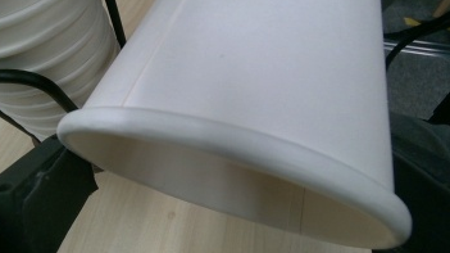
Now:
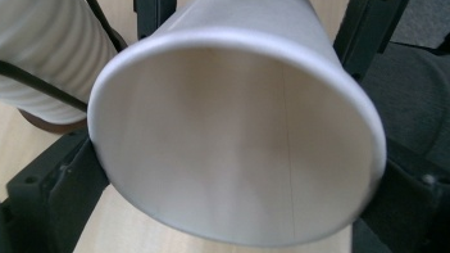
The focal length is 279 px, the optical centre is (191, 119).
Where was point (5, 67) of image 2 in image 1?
[46, 85]
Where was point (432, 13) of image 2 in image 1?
[416, 95]
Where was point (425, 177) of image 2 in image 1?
on the gripper
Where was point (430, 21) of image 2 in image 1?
[415, 101]
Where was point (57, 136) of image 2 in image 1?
hidden
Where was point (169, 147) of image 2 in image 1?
[196, 168]
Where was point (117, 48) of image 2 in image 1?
hidden
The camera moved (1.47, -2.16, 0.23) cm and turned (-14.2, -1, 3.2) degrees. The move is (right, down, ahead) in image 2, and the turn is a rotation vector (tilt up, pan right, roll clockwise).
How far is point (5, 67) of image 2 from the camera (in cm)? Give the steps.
In image 1: (46, 85)
Lens distortion: small
With the camera's turn undone = (46, 85) rotated by (14.2, 1, -3.2) degrees = (40, 21)
Shift in y = 21 − 67 = -46 px
Pixels from centre = 21 − 119 = -98 px
Depth = (focal length × move down − pixels from centre × move ahead) ÷ shift = (279 × (-2.16) − (-98) × 0.23) ÷ (-46) = (-602.64 − (-22.54)) ÷ (-46) = -580.1 ÷ (-46) = 12.6 cm
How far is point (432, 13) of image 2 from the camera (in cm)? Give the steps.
In image 1: (416, 95)
Lens distortion: small
With the camera's turn undone = (416, 95) rotated by (14.2, 1, -3.2) degrees = (434, 7)
Shift in y = 7 − 13 = -6 px, too small to triangulate
Estimated depth ≈ 108.5 cm
